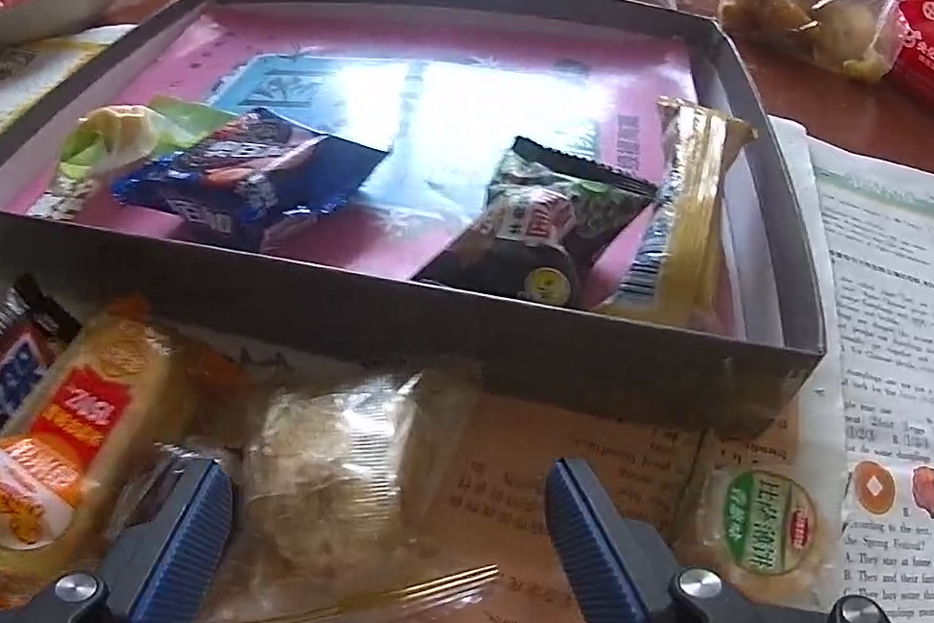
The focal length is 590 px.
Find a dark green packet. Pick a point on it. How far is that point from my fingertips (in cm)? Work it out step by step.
Where the fingertips would meet: at (397, 477), depth ≈ 12.9 cm
Dark green packet: at (551, 216), depth ≈ 15.0 cm
Ahead = object depth - fingertip depth = 15.0 - 12.9 = 2.1 cm
Right of the fingertips ≈ 4.1 cm
Down from the fingertips ≈ -6.2 cm
Total distance = sqrt(ahead^2 + right^2 + down^2) = sqrt(2.1^2 + 4.1^2 + (-6.2)^2) = 7.7 cm
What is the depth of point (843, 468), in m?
0.132
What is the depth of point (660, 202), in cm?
15.4
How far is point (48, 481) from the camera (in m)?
0.120
